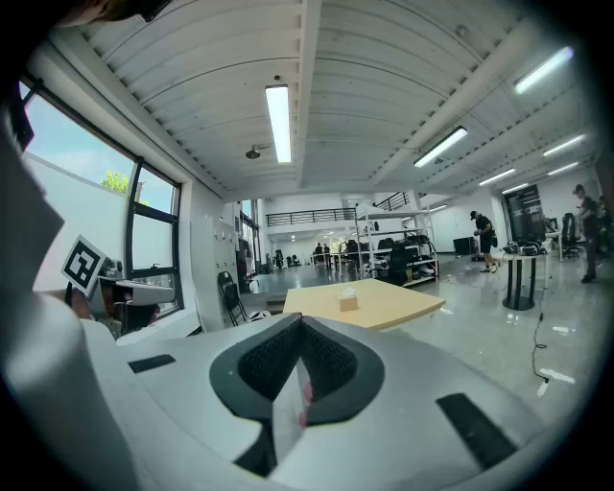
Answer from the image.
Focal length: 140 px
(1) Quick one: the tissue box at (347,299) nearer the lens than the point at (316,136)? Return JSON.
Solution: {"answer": true}
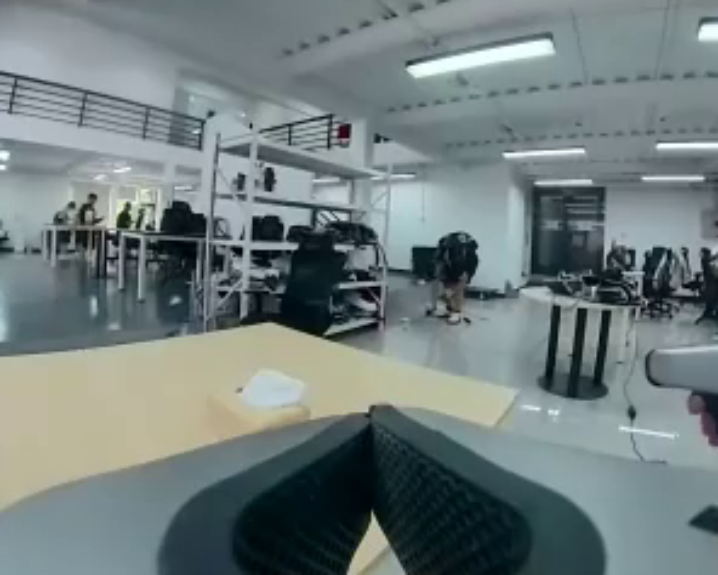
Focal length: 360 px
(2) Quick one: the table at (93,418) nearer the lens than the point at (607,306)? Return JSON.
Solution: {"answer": true}
